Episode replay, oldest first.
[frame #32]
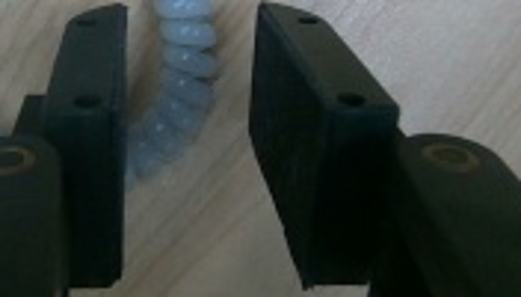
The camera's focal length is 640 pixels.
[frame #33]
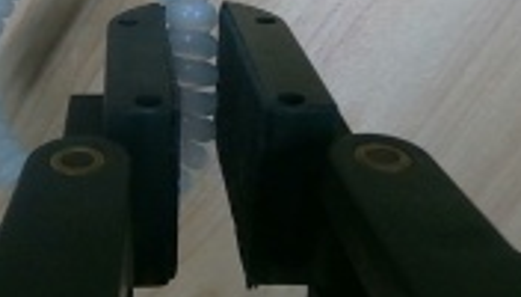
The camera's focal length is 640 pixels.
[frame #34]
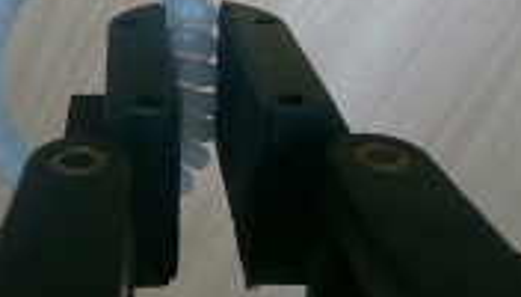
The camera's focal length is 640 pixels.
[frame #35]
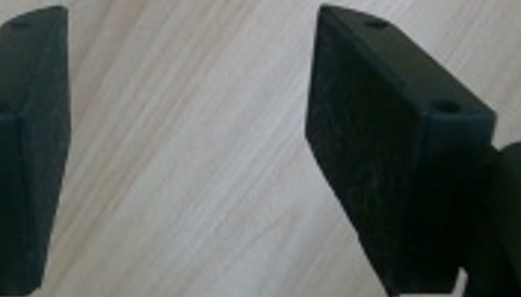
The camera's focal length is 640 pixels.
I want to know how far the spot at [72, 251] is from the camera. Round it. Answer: 20 centimetres
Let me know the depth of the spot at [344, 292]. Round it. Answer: 23 centimetres
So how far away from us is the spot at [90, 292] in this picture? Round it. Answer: 21 centimetres
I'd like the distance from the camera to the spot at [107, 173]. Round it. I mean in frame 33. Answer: 7 centimetres
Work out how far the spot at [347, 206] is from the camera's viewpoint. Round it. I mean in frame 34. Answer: 8 centimetres
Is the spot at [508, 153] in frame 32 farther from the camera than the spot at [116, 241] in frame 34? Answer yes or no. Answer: yes
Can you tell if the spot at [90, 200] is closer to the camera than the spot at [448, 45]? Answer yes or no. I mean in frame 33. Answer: yes
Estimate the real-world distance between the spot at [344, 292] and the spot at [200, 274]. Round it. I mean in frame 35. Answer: 5 centimetres
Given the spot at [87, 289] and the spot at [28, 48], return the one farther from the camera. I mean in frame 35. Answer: the spot at [87, 289]
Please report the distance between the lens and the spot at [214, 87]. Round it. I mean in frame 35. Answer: 22 centimetres
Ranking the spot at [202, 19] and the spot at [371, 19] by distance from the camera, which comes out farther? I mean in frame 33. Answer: the spot at [371, 19]
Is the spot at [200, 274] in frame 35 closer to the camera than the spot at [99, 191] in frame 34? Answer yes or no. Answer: no
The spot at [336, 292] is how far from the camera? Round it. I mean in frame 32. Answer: 13 centimetres
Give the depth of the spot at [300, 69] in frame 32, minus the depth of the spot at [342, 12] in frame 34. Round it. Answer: -11 centimetres
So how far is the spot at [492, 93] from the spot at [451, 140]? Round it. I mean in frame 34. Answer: 2 centimetres
